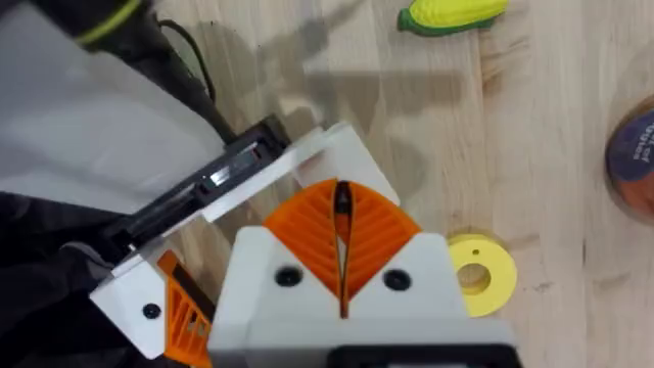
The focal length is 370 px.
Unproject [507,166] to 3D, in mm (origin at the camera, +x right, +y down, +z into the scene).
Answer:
(174, -12, 369)

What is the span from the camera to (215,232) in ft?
1.301

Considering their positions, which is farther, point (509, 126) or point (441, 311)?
point (509, 126)

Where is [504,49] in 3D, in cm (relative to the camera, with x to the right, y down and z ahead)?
(15.9, -11.9, 34.3)

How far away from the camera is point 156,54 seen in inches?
6.99

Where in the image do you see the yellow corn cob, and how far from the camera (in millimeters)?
(449,15), 307 millimeters

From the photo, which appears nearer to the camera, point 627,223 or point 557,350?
point 627,223

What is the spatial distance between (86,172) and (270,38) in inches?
9.80

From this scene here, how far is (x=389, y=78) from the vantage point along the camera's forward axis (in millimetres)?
352

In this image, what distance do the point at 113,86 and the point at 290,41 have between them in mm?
251

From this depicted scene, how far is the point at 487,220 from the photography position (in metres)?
0.383

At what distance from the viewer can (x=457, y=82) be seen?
0.351 m

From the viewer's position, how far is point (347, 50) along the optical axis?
0.347m

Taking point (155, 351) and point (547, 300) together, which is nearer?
point (155, 351)

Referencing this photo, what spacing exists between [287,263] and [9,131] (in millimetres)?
93

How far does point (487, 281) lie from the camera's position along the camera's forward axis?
386 mm

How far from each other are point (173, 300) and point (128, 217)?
2.45 inches

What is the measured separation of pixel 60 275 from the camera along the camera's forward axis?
43.86 inches
